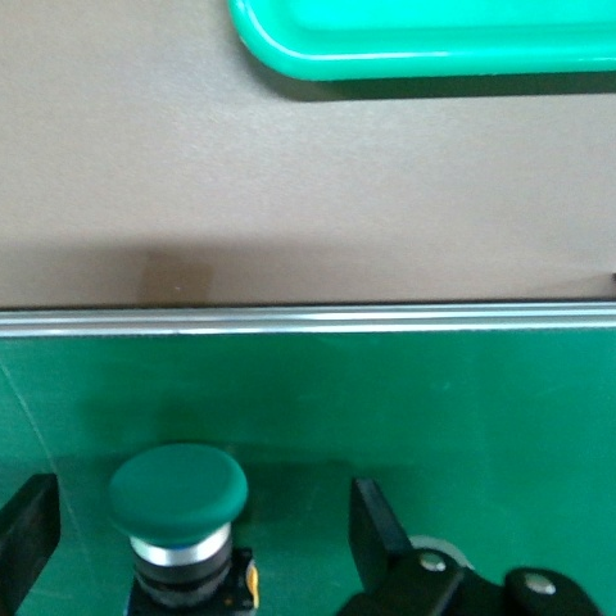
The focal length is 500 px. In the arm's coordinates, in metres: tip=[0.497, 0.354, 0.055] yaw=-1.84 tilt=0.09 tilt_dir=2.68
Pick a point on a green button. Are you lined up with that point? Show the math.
Green button: at (177, 493)
Going straight down, the gripper lands at: (209, 491)
Error right in the image ≈ -0.006 m
Error up in the image ≈ 0.014 m
Image right, in the arm's axes = (cos(yaw), sin(yaw)) = (cos(-1.84), sin(-1.84)) = (-0.266, -0.964)
Image up, in the arm's axes = (-sin(yaw), cos(yaw)) = (0.964, -0.266)
Move = error right * image right + error up * image up = -0.006 * (-0.266, -0.964) + 0.014 * (0.964, -0.266) = (0.015, 0.002) m
Target = tip + move = (0.497, 0.354) + (0.015, 0.002) = (0.512, 0.356) m
Distance to move = sqrt(0.015^2 + 0.002^2) = 0.015 m
Lined up (within 0.02 m)? 0.015 < 0.02, so yes
